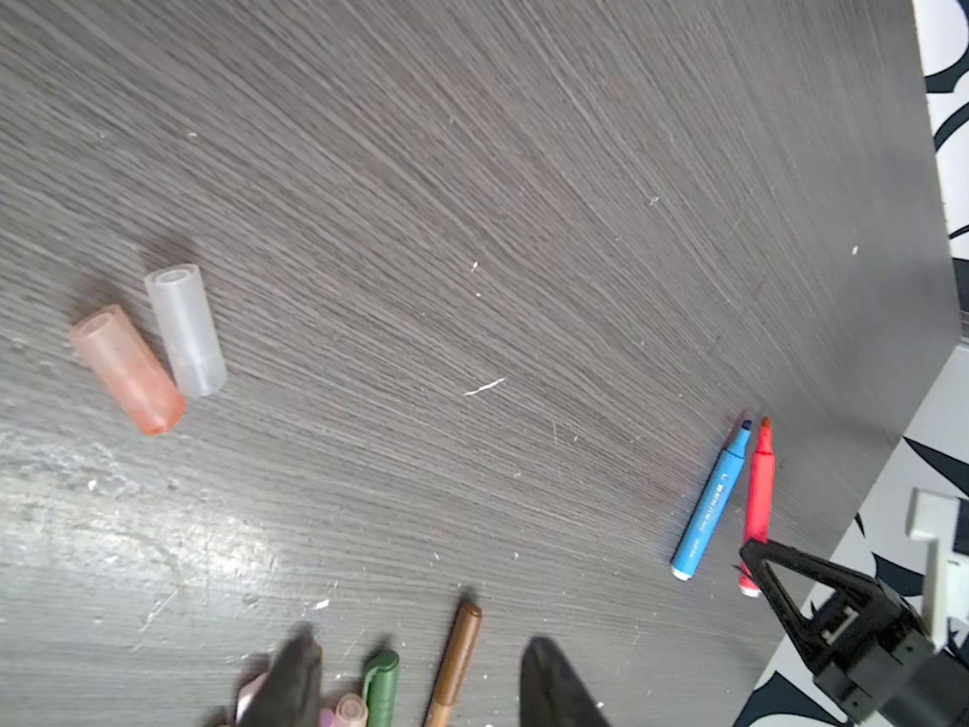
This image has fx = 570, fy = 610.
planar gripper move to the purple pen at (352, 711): 3 cm to the left / 19 cm down
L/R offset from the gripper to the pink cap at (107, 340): 8 cm to the left
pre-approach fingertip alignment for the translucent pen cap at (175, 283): 7 cm to the left / 3 cm up
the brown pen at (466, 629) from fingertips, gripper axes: 3 cm to the right / 17 cm down / 15 cm forward
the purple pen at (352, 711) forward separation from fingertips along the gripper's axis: 11 cm
